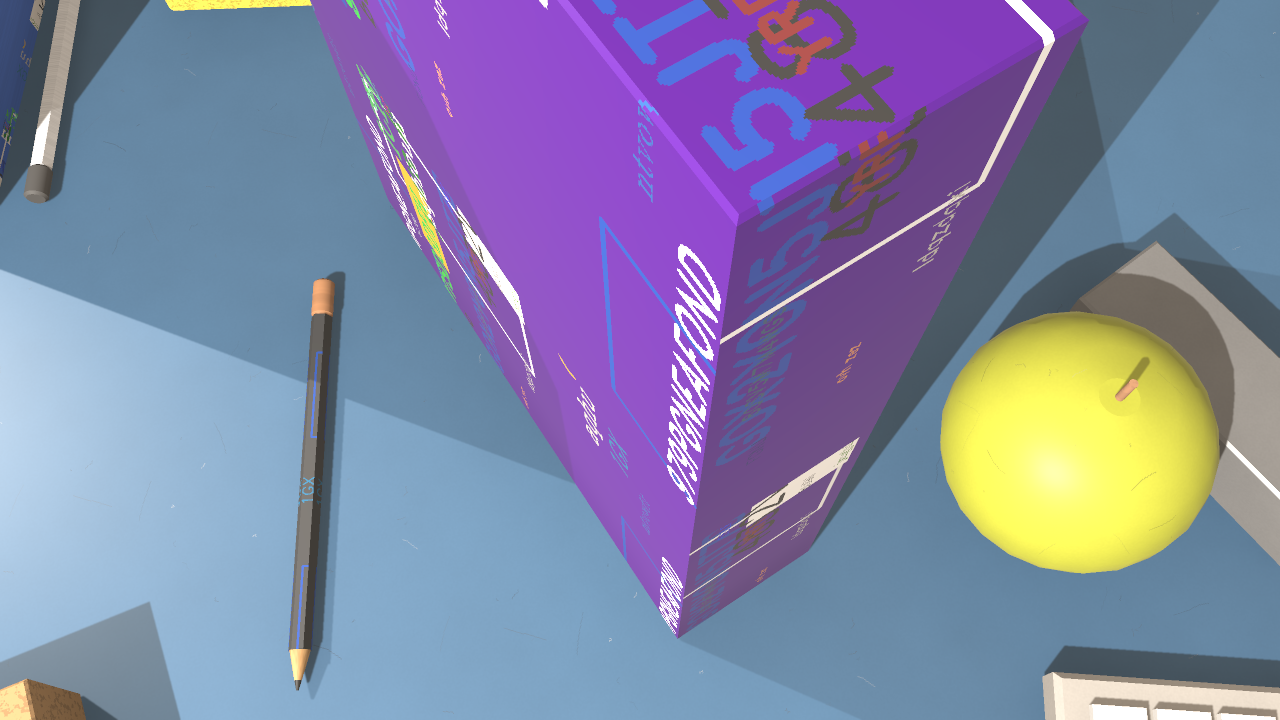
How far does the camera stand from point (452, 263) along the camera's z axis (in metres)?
0.36

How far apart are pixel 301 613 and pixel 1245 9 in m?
0.43

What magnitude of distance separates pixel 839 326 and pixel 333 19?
0.19 meters

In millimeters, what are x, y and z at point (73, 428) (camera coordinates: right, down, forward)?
(-197, 24, 398)

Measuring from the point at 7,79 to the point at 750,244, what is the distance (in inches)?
16.26

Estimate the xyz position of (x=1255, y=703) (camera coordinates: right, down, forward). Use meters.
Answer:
(0.186, 0.104, 0.346)

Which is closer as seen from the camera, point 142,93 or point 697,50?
point 697,50

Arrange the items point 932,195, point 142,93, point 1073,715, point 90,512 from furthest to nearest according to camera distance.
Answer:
1. point 142,93
2. point 90,512
3. point 1073,715
4. point 932,195

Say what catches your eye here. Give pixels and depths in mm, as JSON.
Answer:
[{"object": "pencil", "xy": [311, 479], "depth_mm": 382}]

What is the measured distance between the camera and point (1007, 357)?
0.34 meters

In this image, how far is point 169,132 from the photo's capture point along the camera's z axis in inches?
17.58

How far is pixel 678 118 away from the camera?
0.433ft

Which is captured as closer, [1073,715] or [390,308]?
[1073,715]

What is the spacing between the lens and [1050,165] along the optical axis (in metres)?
0.44

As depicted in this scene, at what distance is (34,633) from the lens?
1.213 feet

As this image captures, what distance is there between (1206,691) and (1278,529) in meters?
0.06

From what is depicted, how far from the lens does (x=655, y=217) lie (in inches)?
5.96

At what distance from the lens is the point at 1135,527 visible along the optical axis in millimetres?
322
